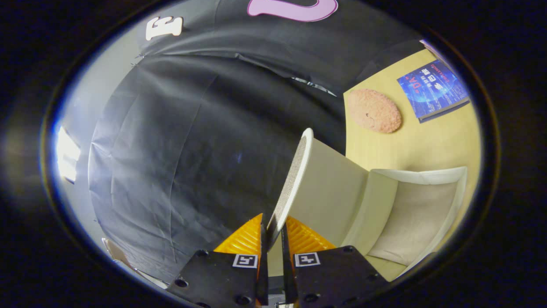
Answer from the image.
Between pixel (313, 113) and pixel (255, 200), which is nearer the lens?
Answer:
pixel (255, 200)
What is the depth value of pixel (211, 137)?
Answer:
50.4cm
Tell me the distance from the viewpoint to pixel (357, 116).
Answer:
38.6cm
depth of pixel (371, 74)
Answer:
45.2cm
